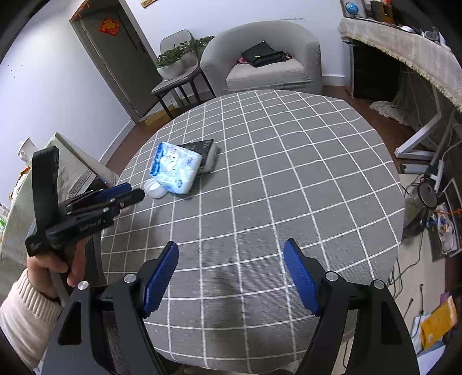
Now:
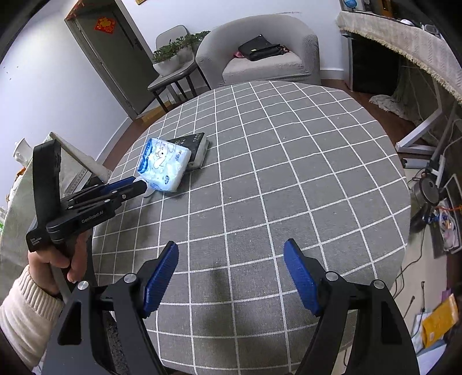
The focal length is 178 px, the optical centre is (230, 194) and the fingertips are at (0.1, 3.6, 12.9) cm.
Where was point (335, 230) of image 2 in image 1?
[334, 230]
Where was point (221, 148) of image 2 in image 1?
[229, 154]
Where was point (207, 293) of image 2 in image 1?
[218, 287]
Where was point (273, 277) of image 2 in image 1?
[279, 272]
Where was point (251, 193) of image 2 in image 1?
[258, 196]
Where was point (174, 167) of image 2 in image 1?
[186, 171]
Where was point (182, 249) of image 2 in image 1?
[189, 248]
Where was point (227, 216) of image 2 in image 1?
[236, 217]
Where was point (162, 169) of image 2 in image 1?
[175, 173]
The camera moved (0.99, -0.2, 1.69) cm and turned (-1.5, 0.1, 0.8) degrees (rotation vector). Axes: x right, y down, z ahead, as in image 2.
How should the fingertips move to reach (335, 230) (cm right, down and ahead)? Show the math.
Match in image 1: (334, 230)
Lens distortion: too large to triangulate
Estimated depth ≈ 13.4 cm
Right of the camera ≈ 9.1 cm
Down from the camera ≈ 3.1 cm
Offset = (right, down, depth) - fingertips = (9.1, 3.1, 13.4) - (0.1, 3.6, 12.9) = (9.0, -0.5, 0.5) cm
Between the fingers? no
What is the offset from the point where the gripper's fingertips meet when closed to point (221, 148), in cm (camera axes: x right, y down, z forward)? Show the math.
Match in image 1: (229, 154)
Lens distortion: small
With the camera's turn undone = (229, 154) rotated by (1.5, -0.1, -0.8) degrees = (228, 149)
Shift in x = 228 - 221 = 7 px, too small to triangulate
Estimated depth ≈ 23.8 cm
Right of the camera ≈ -1.3 cm
Down from the camera ≈ -6.3 cm
Offset = (right, down, depth) - fingertips = (-1.3, -6.3, 23.8) - (0.1, 3.6, 12.9) = (-1.4, -9.9, 10.9) cm
Between the fingers? no
